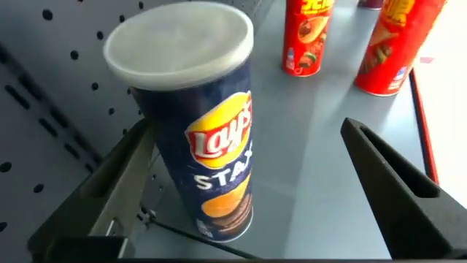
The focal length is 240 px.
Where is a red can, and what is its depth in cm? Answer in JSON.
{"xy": [309, 13], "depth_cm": 33.1}
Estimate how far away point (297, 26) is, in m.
0.35
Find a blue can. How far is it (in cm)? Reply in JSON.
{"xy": [190, 85], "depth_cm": 9.8}
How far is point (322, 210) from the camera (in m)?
0.27
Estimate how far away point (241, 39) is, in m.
0.11
